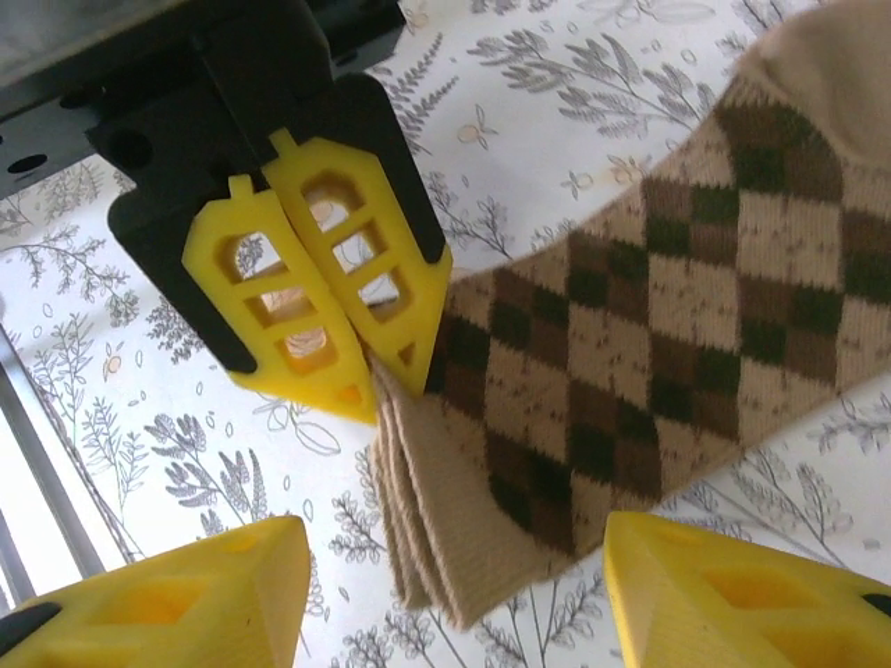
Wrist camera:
Question: Left or right: which way must the jaws travel to line up with the brown-and-tan diamond-checked sock at pixel (610, 365)?
Answer: Right

Question: What's the remaining forward stroke to the brown-and-tan diamond-checked sock at pixel (610, 365)?
Answer: Around 0.062 meters

